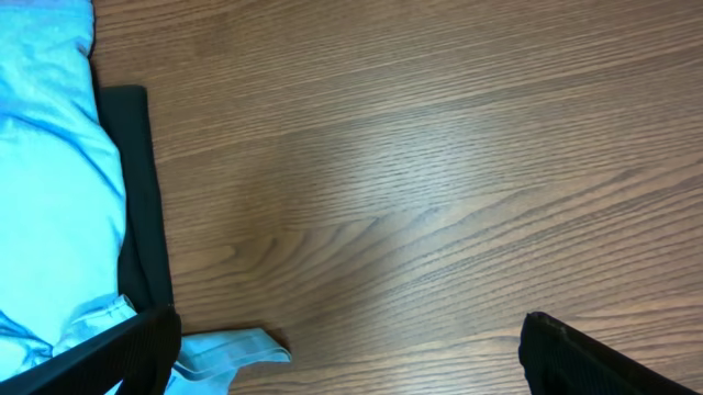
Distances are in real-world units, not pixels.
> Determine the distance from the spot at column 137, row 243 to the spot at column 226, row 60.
Just about 18.4 cm.
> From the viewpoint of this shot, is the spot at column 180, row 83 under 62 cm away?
yes
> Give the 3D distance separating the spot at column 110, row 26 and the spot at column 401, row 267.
Approximately 34.9 cm.
